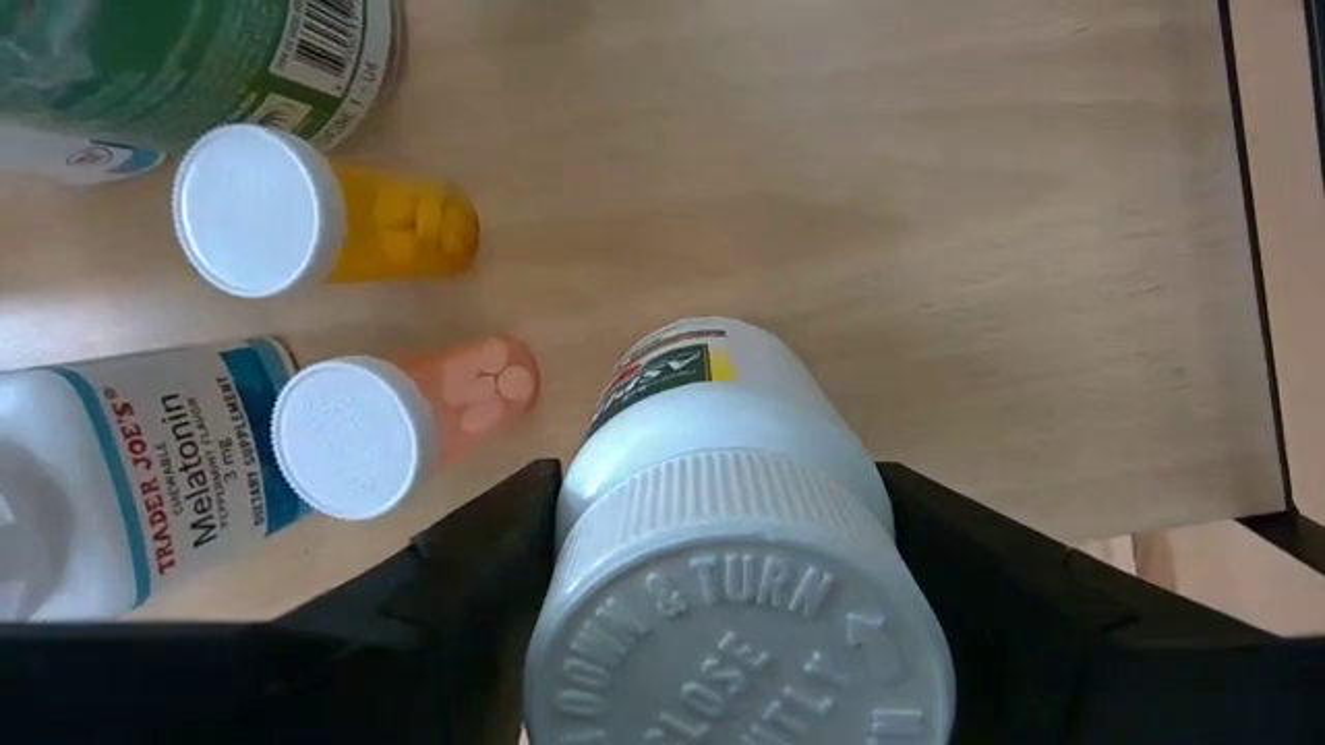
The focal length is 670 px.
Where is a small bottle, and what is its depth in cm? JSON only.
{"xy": [297, 220], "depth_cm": 10.3}
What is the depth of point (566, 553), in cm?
7.1
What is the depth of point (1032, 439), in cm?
14.8
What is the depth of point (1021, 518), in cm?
15.1
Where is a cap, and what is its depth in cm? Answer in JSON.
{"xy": [259, 199], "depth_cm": 10.4}
